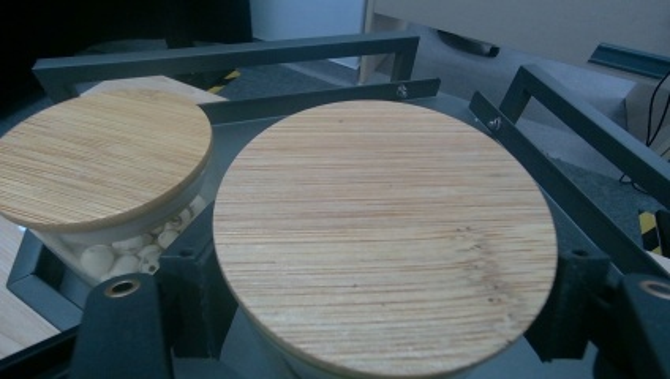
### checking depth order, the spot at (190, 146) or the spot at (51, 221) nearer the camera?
the spot at (51, 221)

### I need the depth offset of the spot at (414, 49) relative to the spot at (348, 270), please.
~0.181 metres

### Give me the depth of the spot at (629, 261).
~0.177 metres

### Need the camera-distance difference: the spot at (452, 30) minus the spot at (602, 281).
~1.189 metres

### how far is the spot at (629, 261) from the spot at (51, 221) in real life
~0.244 metres

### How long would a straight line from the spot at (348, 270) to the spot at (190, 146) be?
~0.070 metres

